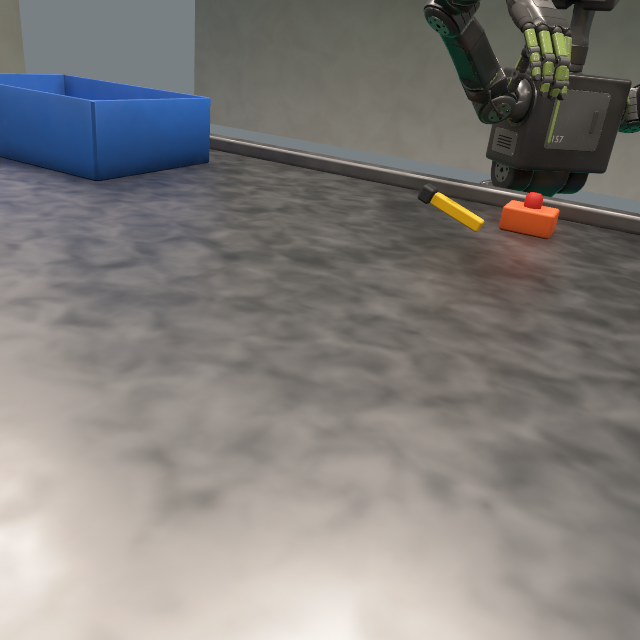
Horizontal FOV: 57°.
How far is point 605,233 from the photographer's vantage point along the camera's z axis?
1267 millimetres

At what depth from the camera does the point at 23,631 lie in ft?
1.031

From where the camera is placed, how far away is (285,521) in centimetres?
40.6

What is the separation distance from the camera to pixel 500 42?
6676mm

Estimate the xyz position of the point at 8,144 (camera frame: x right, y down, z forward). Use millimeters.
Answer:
(-693, -391, 1321)

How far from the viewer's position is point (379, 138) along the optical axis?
769.6cm

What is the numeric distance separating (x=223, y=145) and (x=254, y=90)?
7190mm

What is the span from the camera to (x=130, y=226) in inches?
38.52

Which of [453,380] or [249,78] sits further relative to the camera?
[249,78]

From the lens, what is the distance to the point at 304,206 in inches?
48.02

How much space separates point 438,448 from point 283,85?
27.230 ft

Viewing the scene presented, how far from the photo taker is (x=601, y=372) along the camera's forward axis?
0.661m

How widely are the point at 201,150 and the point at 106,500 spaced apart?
123.0cm

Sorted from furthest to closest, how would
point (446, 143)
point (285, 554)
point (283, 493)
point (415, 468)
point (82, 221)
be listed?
point (446, 143) → point (82, 221) → point (415, 468) → point (283, 493) → point (285, 554)

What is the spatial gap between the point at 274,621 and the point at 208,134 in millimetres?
1356

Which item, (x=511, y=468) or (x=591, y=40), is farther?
(x=591, y=40)

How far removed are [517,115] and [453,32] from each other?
0.344 meters

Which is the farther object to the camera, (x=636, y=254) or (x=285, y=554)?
(x=636, y=254)

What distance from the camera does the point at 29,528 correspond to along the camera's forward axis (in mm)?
378

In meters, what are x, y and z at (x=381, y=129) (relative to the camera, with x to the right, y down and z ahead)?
(0.792, -2.453, 7.645)

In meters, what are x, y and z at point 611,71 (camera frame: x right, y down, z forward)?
(3.079, -2.625, 6.271)

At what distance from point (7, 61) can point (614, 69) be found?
6.357 meters

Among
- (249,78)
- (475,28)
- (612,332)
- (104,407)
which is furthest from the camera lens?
(249,78)
